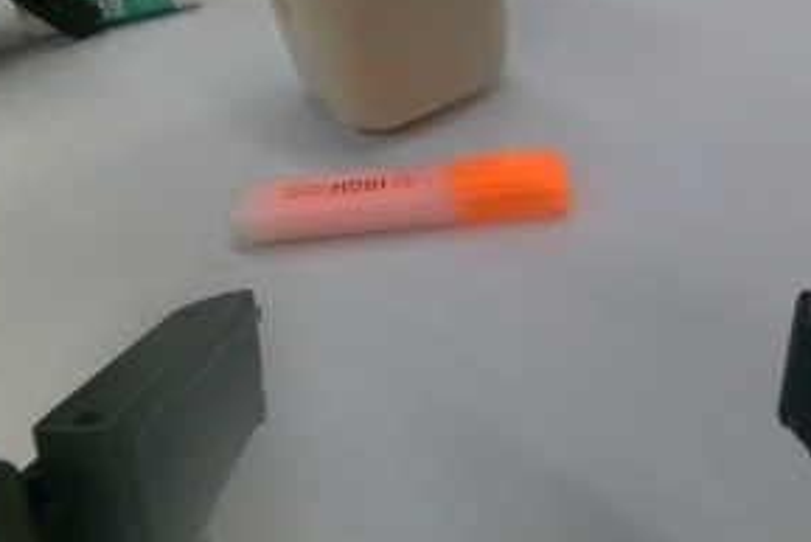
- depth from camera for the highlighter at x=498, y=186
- 20.7 cm.
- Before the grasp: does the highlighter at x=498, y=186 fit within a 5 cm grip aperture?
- Yes.
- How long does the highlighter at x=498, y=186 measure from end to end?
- 11.8 cm.
